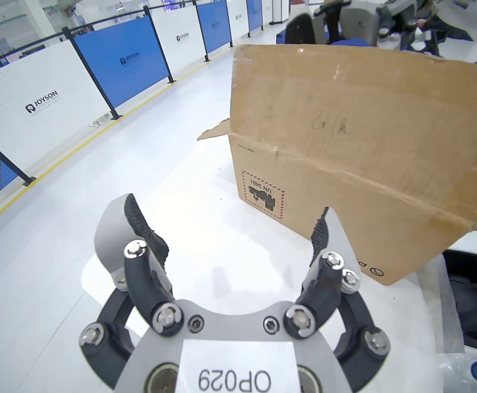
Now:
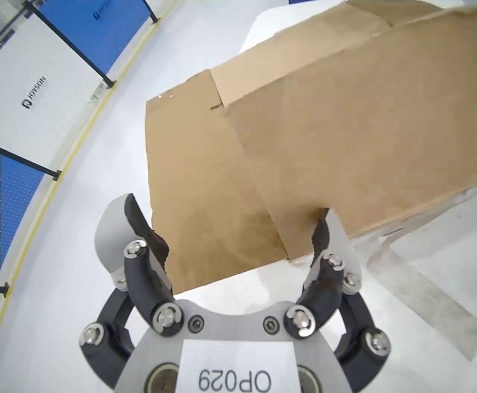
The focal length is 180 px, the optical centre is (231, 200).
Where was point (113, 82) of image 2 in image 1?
[119, 116]
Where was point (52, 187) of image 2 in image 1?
[20, 190]
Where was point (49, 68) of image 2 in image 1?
[65, 86]
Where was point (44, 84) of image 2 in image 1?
[54, 97]
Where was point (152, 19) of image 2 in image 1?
[169, 80]
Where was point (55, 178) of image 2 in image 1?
[26, 183]
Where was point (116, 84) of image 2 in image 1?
[121, 118]
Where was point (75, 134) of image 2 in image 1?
[64, 148]
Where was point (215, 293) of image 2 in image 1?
[173, 267]
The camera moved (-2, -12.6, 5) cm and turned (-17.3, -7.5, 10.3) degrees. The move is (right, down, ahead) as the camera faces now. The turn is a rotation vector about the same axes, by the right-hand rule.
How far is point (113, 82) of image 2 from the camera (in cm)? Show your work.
In image 1: (119, 116)
Lens distortion: too large to triangulate
Depth by eye ≈ 240.5 cm
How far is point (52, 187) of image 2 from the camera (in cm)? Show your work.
In image 1: (20, 190)
Lens distortion: too large to triangulate
Depth by eye ≈ 203.7 cm
